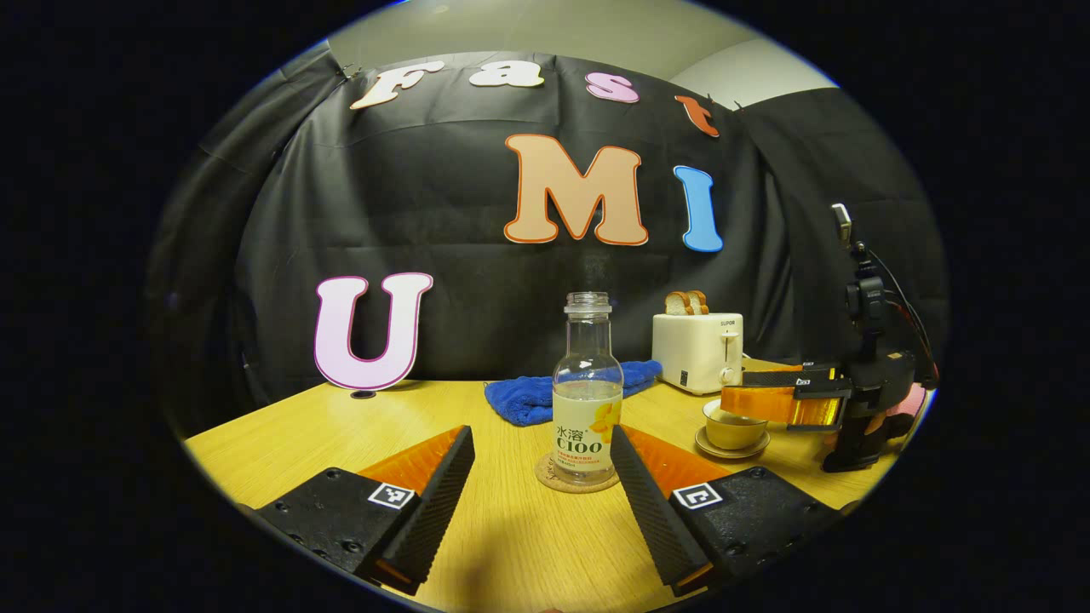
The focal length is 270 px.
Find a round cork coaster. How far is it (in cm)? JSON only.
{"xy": [542, 469], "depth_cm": 23.4}
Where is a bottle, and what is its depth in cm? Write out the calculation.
Position in the image: (588, 377)
Edge pixels: (552, 387), (622, 389)
Size in the image = sqrt((622 - 552)^2 + (389 - 387)^2) = 70 px
True size ≈ 5.5 cm
Depth = focal length * true size / size in the image = 270 * 5.5 / 70 = 21.2 cm
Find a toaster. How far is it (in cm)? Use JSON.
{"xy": [694, 339], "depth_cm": 41.7}
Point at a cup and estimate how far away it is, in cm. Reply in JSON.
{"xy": [736, 431], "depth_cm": 18.9}
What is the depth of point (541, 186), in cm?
57.6
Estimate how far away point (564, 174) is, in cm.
58.4
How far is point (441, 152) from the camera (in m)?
0.532
